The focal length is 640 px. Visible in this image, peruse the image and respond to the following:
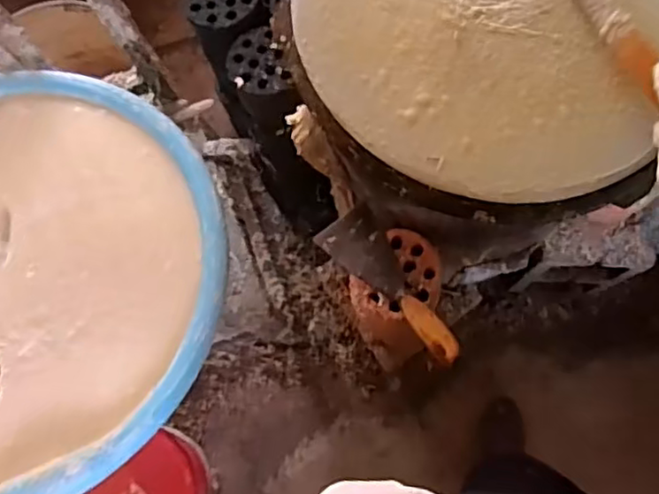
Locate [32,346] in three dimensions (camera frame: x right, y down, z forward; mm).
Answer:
(-345, 114, 808)

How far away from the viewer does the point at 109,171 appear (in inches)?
33.07

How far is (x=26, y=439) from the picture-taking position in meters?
0.780

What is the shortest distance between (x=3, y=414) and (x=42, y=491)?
10.6 centimetres

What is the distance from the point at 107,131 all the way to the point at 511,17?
0.541m

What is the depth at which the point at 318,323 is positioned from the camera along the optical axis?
1.411m

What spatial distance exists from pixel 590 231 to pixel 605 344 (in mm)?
470

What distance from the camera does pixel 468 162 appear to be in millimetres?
534

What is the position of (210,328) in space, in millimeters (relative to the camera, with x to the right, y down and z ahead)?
(-135, 92, 775)

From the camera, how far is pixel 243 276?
98.7 centimetres

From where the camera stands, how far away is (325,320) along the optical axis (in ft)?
4.620

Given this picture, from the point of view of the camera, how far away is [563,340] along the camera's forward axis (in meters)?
1.418

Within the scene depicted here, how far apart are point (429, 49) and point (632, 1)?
213 mm

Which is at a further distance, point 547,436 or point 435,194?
point 547,436

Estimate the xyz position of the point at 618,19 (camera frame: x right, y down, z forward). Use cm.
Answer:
(25.1, -19.7, 51.8)

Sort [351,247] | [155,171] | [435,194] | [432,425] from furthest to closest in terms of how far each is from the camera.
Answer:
[432,425], [155,171], [351,247], [435,194]

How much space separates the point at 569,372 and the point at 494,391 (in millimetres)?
185

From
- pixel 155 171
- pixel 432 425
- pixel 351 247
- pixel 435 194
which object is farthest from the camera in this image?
pixel 432 425

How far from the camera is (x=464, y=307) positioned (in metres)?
1.003

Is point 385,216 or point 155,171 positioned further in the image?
point 155,171

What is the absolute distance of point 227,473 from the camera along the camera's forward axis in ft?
4.581

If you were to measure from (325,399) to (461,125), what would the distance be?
3.164 feet
